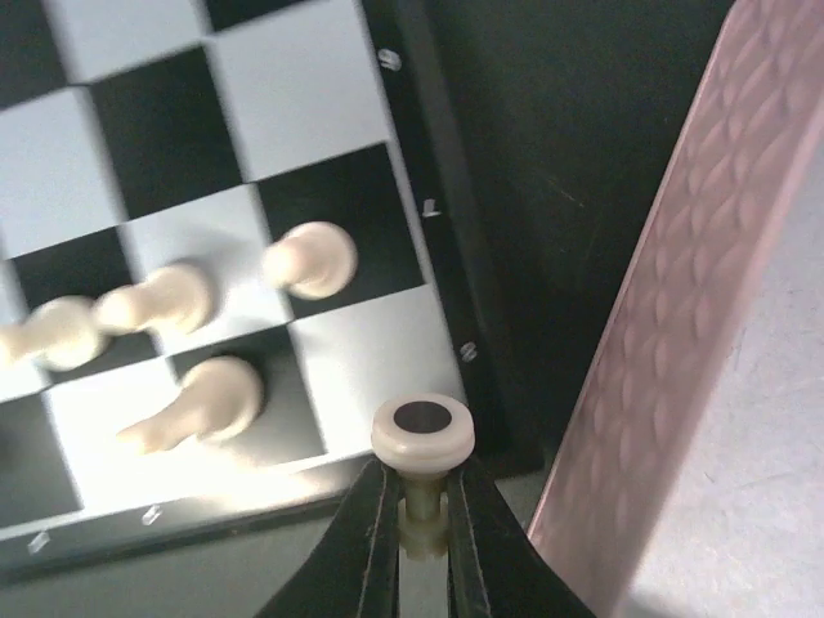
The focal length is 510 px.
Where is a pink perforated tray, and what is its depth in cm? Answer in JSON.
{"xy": [753, 125], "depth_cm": 8.2}
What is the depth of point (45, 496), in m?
0.122
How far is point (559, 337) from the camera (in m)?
0.122
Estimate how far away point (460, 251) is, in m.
0.106
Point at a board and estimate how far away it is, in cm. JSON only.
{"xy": [175, 129], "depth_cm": 10.9}
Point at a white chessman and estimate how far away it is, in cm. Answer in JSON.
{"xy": [219, 402], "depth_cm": 10.1}
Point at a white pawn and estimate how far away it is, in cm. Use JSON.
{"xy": [313, 263], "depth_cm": 9.2}
